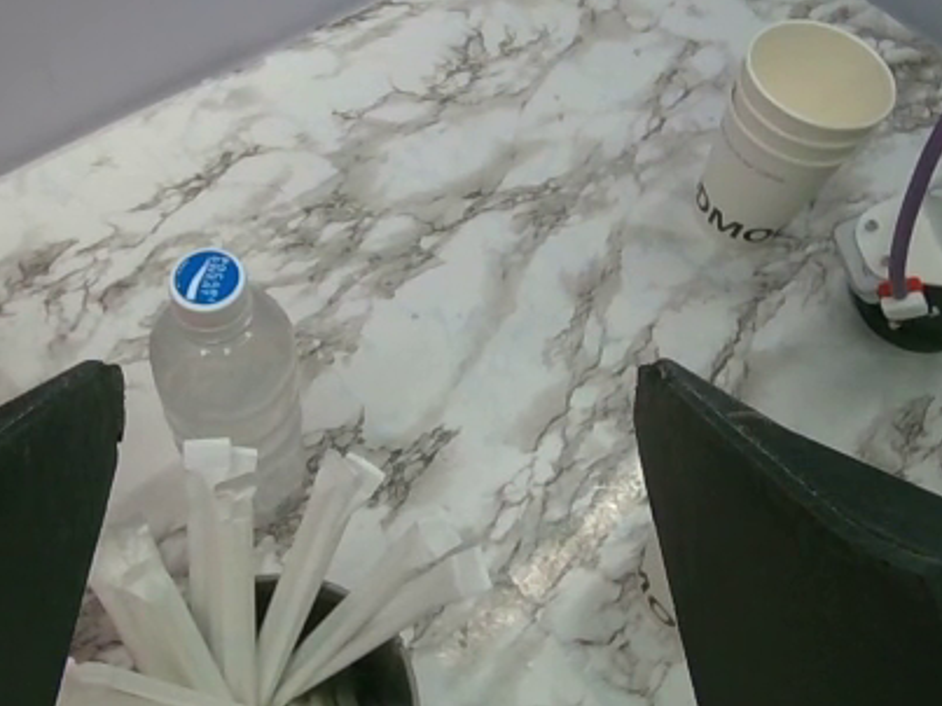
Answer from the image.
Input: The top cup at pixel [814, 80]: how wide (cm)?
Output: Approximately 8.7 cm.
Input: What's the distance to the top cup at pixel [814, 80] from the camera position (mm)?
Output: Estimated at 566 mm.
